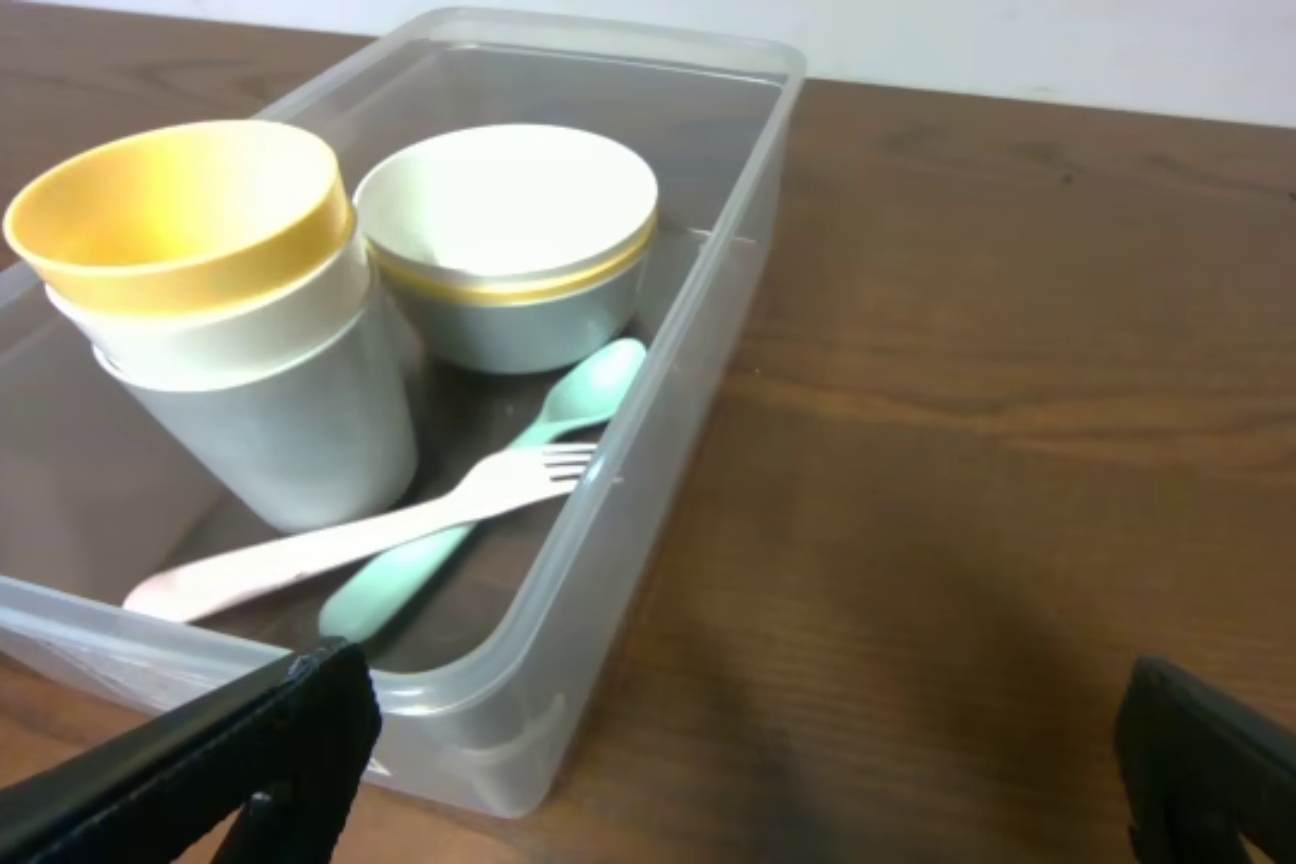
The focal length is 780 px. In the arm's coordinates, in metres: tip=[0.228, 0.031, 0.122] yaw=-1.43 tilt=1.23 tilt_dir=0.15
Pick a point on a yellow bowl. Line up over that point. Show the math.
Yellow bowl: at (169, 226)
Going straight down, the gripper lands: below the image
Gap right in the image ≈ -0.161 m
Gap up in the image ≈ 0.150 m
Image right, in the arm's axes = (cos(yaw), sin(yaw)) = (cos(-1.43), sin(-1.43)) = (0.140, -0.990)
Image up, in the arm's axes = (-sin(yaw), cos(yaw)) = (0.990, 0.140)
Move = gap right × image right + gap up × image up = -0.161 × (0.140, -0.990) + 0.150 × (0.990, 0.140) = (0.126, 0.180) m
Goal = tip + move = (0.228, 0.031) + (0.126, 0.180) = (0.354, 0.211) m
Distance to move = √(0.126² + 0.180²) = 0.220 m
Lined up already (within 0.02 m)? 0.220 ≥ 0.02, so no
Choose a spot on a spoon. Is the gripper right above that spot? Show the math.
Spoon: at (584, 397)
Going straight down, the gripper lands: below the image
Gap right in the image ≈ -0.063 m
Gap up in the image ≈ 0.186 m
Image right, in the arm's axes = (cos(yaw), sin(yaw)) = (cos(-1.43), sin(-1.43)) = (0.140, -0.990)
Image up, in the arm's axes = (-sin(yaw), cos(yaw)) = (0.990, 0.140)
Move = gap right × image right + gap up × image up = -0.063 × (0.140, -0.990) + 0.186 × (0.990, 0.140) = (0.175, 0.088) m
Goal = tip + move = (0.228, 0.031) + (0.175, 0.088) = (0.403, 0.119) m
Distance to move = √(0.175² + 0.088²) = 0.196 m
Lined up (within 0.02 m)? 0.196 ≥ 0.02, so no
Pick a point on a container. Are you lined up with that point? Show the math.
Container: at (99, 505)
Going straight down, the gripper lands: below the image
Gap right in the image ≈ -0.200 m
Gap up in the image ≈ 0.110 m
Image right, in the arm's axes = (cos(yaw), sin(yaw)) = (cos(-1.43), sin(-1.43)) = (0.140, -0.990)
Image up, in the arm's axes = (-sin(yaw), cos(yaw)) = (0.990, 0.140)
Move = gap right × image right + gap up × image up = -0.200 × (0.140, -0.990) + 0.110 × (0.990, 0.140) = (0.081, 0.213) m
Goal = tip + move = (0.228, 0.031) + (0.081, 0.213) = (0.309, 0.244) m
Distance to move = √(0.081² + 0.213²) = 0.228 m
Lined up (within 0.02 m)? 0.228 ≥ 0.02, so no
